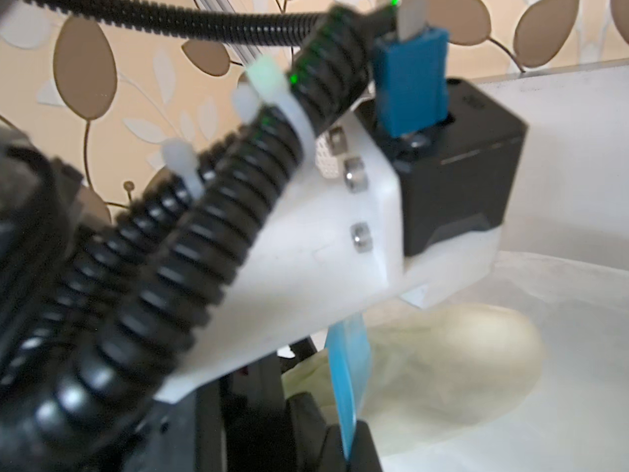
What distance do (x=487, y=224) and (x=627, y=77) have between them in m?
0.469

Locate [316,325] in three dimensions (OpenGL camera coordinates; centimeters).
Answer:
(0.1, -1.9, -7.5)

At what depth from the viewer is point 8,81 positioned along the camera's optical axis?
1.669 feet

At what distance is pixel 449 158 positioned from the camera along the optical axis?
63 millimetres

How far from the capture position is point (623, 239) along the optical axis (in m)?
0.278

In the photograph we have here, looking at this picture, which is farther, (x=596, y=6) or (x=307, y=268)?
(x=596, y=6)

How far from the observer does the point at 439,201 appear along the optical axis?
2.67 inches

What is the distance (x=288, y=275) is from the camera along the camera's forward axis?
0.072m

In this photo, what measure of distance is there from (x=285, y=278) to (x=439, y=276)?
1.48 inches

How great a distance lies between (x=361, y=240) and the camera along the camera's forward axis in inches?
2.76

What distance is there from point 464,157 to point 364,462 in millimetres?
66

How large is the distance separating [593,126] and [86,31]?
28.15 inches

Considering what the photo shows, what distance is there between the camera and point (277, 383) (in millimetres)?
93

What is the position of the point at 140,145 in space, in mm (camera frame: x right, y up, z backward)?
(-305, 150, -633)

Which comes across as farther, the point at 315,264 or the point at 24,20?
the point at 24,20

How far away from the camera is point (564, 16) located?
400mm

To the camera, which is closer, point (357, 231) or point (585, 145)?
point (357, 231)
